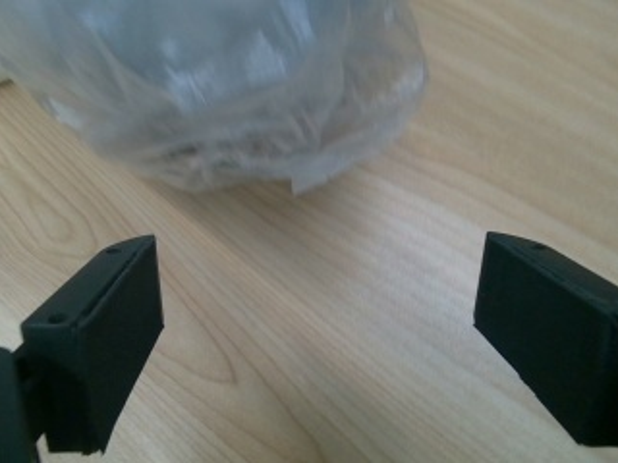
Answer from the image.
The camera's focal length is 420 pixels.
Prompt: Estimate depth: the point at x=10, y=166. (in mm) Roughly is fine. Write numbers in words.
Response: one hundred eighty-two millimetres

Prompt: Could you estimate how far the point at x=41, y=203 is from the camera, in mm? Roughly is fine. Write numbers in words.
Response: one hundred seventy-four millimetres

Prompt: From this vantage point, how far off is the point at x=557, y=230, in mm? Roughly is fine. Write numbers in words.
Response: one hundred seventy-five millimetres

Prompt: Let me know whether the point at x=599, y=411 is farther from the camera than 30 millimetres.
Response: yes

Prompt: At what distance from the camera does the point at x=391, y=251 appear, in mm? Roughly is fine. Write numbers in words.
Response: one hundred sixty-eight millimetres

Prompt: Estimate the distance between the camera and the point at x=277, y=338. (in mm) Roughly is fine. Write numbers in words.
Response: one hundred fifty millimetres

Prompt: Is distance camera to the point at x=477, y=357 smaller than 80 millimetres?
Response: no

